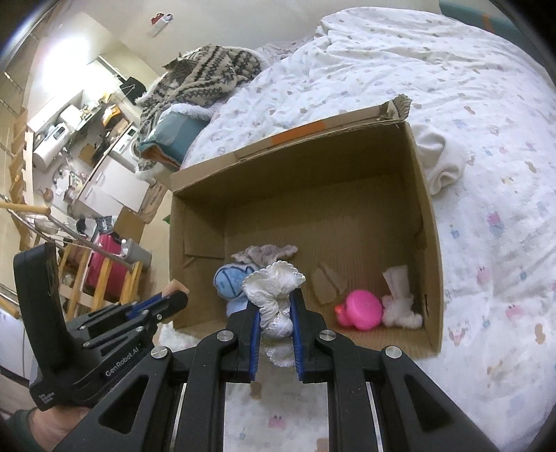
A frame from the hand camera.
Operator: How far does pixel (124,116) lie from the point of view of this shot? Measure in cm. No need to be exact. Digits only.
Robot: 206
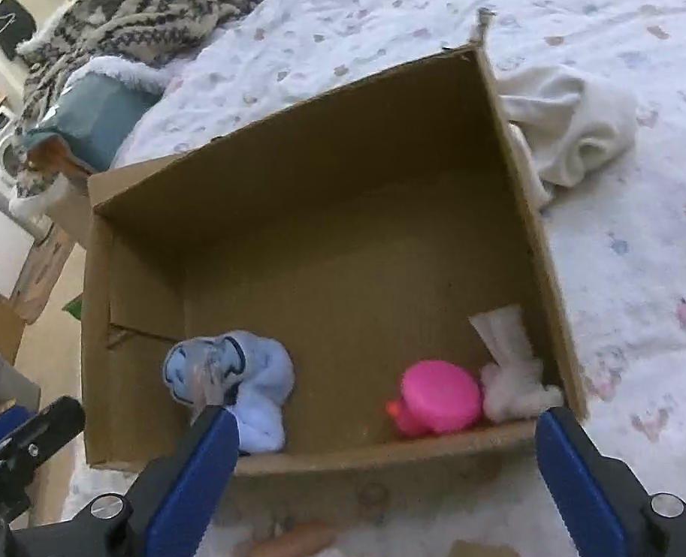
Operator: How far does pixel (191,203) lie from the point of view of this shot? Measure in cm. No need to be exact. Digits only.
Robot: 32
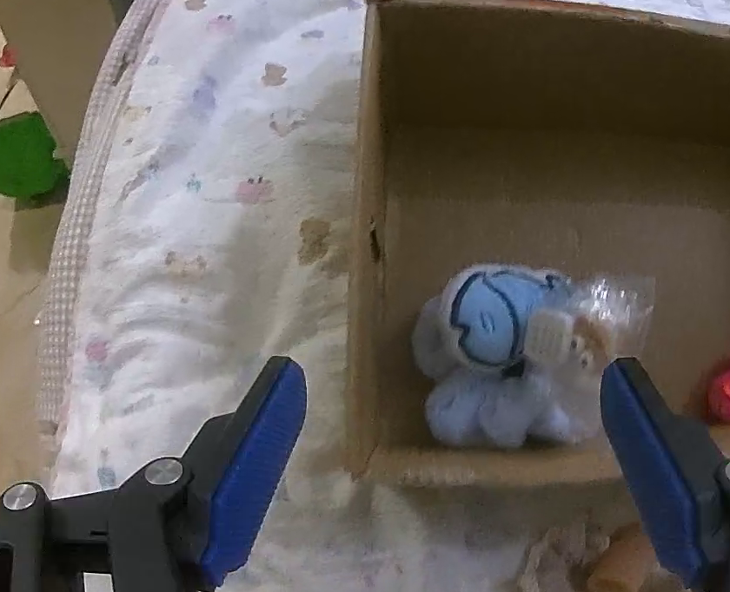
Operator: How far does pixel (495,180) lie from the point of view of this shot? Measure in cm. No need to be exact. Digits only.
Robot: 28
